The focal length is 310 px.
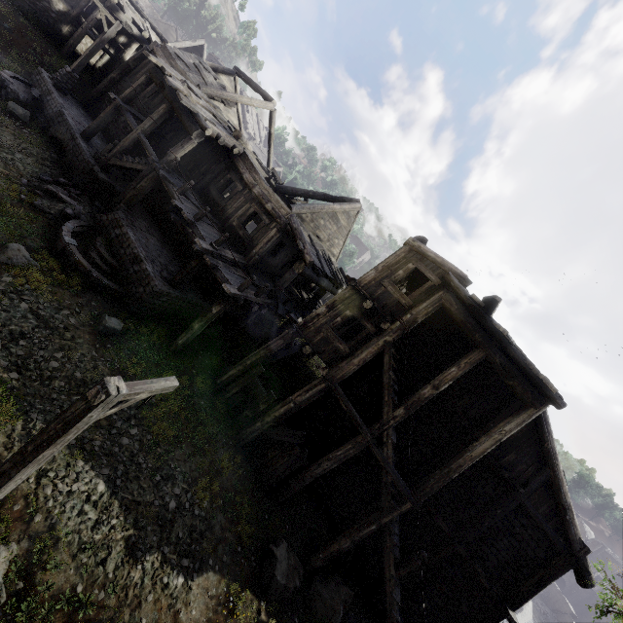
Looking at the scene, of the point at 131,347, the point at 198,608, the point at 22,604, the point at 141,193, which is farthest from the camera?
the point at 141,193

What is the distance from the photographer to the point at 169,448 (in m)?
9.42

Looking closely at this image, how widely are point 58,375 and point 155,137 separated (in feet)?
45.9

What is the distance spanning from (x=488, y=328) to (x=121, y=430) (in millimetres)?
11529

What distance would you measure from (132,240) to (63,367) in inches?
218

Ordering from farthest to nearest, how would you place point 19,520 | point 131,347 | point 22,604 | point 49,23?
point 49,23, point 131,347, point 19,520, point 22,604

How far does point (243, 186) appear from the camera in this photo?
14883 millimetres

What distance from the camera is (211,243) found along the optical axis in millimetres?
12141

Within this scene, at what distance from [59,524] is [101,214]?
11148mm

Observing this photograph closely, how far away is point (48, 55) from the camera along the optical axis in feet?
63.3

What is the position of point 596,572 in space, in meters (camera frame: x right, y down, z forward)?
(47.45, 43.55, 51.91)

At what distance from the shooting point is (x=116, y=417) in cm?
886

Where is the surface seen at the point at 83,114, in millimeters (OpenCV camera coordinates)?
(-12904, -11143, 17609)

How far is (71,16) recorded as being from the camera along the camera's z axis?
804 inches

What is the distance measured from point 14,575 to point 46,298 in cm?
700

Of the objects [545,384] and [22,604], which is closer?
[22,604]

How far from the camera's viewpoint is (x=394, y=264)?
37.9ft

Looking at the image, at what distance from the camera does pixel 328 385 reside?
1119cm

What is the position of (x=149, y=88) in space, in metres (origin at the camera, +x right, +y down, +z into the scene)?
(-9.08, -12.52, 17.45)

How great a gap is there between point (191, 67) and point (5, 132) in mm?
9940

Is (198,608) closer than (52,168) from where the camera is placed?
Yes

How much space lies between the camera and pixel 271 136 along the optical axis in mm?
21672

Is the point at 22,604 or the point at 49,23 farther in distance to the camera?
the point at 49,23
